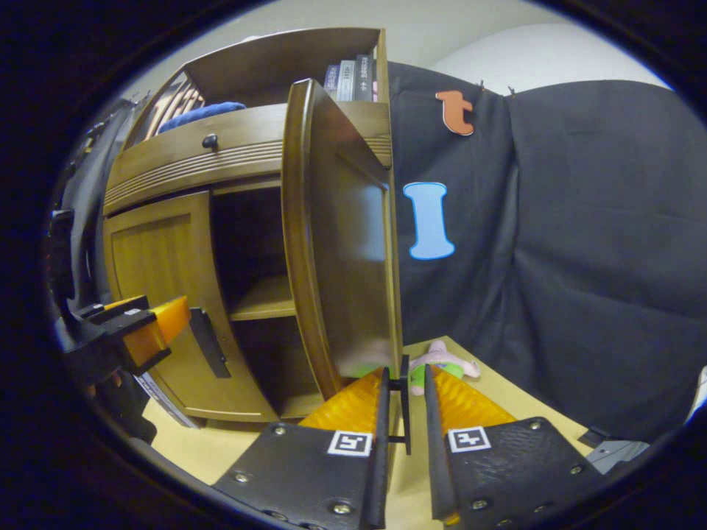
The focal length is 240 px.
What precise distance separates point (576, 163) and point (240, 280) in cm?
117.6

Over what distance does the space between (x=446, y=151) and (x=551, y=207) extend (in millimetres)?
487

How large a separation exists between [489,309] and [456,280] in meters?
0.26

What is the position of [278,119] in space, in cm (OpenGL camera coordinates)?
(-13.2, 25.3, -28.9)

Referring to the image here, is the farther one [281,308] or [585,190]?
[585,190]

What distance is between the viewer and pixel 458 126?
29.74 inches

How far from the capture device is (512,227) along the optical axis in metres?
0.82

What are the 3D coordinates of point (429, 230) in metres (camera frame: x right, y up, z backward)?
(0.269, 0.141, -0.800)

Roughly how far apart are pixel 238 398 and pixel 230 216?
52.8cm

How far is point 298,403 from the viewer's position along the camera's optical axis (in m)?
0.45

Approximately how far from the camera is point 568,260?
57.1cm

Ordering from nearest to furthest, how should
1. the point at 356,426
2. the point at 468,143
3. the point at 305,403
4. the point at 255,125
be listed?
the point at 356,426, the point at 255,125, the point at 305,403, the point at 468,143

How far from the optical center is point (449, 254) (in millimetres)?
820

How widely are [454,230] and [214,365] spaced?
860 mm

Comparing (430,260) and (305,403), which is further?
(430,260)

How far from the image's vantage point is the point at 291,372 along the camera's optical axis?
592mm

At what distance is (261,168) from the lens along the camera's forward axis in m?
0.30

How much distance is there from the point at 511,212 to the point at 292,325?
3.253 feet

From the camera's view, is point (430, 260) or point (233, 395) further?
point (430, 260)

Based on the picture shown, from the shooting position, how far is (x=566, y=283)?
0.58 meters

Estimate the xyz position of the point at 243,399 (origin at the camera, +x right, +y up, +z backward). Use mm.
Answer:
(-230, -283, -349)

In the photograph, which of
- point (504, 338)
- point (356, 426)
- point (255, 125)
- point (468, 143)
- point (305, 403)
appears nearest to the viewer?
point (356, 426)

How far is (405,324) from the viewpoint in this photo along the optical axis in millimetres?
857
